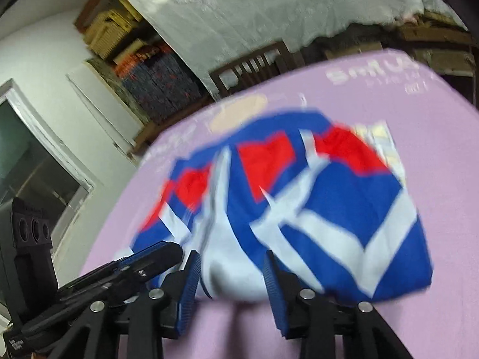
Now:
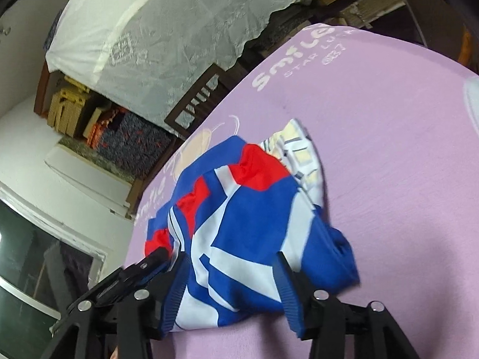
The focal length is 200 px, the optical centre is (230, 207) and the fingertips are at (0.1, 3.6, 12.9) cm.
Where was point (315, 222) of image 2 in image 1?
[417, 223]
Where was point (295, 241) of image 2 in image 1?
[392, 234]
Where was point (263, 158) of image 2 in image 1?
[360, 143]
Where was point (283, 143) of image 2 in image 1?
[373, 139]
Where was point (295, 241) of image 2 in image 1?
[391, 234]
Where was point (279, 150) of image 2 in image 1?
[369, 143]
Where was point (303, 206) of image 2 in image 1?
[408, 203]
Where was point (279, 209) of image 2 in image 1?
[380, 197]
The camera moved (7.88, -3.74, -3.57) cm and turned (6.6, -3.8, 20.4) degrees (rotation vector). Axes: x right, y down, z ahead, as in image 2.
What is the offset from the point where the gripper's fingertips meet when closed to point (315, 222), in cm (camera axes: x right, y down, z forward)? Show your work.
In image 1: (417, 223)
Lens distortion: too large to triangulate
Depth by eye ≈ 12.3 cm
Right of the camera ≈ 5.6 cm
Down from the camera ≈ 1.0 cm
Offset = (right, down, depth) − fingertips = (5.6, 1.0, 12.3) − (0.1, 3.6, 12.9) = (5.5, -2.6, -0.6) cm
Between the fingers? no
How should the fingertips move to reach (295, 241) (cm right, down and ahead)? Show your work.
In image 1: (392, 234)
Lens distortion: too large to triangulate
Depth by eye ≈ 13.2 cm
Right of the camera ≈ 4.5 cm
Down from the camera ≈ 2.4 cm
Offset = (right, down, depth) − fingertips = (4.5, 2.4, 13.2) − (0.1, 3.6, 12.9) = (4.4, -1.2, 0.3) cm
Between the fingers? maybe
